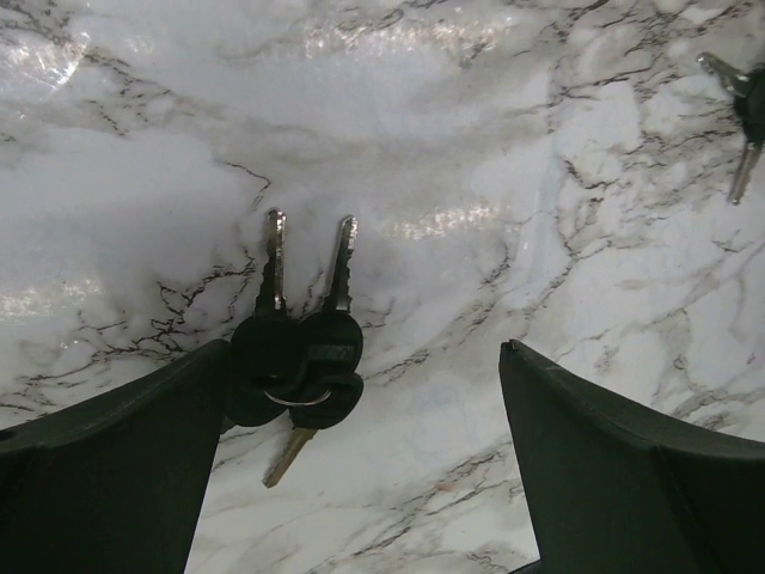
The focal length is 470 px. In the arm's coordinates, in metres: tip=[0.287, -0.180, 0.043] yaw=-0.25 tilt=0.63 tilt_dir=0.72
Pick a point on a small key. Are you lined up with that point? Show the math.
Small key: pixel (343, 385)
Spot straight below the gripper: (342, 321)
Gap right in the image ≈ -0.002 m
Gap up in the image ≈ -0.023 m
Image right, in the arm's axes = (cos(yaw), sin(yaw)) = (cos(-0.25), sin(-0.25)) = (0.969, -0.247)
Image up, in the arm's axes = (-sin(yaw), cos(yaw)) = (0.247, 0.969)
Move = gap right × image right + gap up × image up = -0.002 × (0.969, -0.247) + (-0.023) × (0.247, 0.969) = (-0.008, -0.022) m
New position = tip + move = (0.287, -0.180) + (-0.008, -0.022) = (0.279, -0.202) m
Length of the move = √((-0.008)² + (-0.022)²) = 0.023 m
Lined up (within 0.02 m)? 0.023 ≥ 0.02, so no
